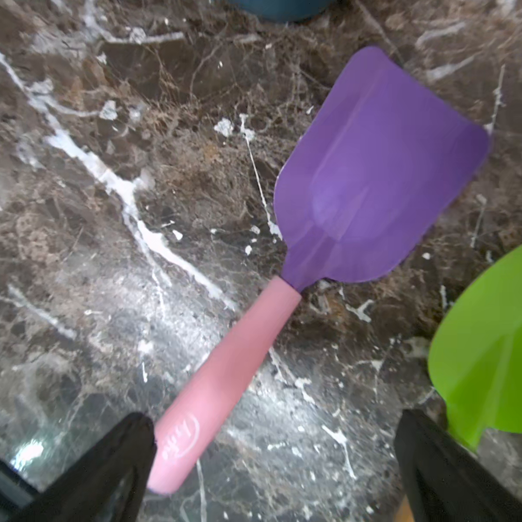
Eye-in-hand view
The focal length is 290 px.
**Question:** Measuring horizontal pixel position from the image's left edge, is the pink handle seen at (188,426) farther from that edge than the purple shovel seen at (388,155)?
**Answer:** no

**Question:** After a horizontal flip of the picture, would the purple shovel seen at (388,155) sit further to the left or right than the pink handle seen at (188,426)?
**Answer:** left

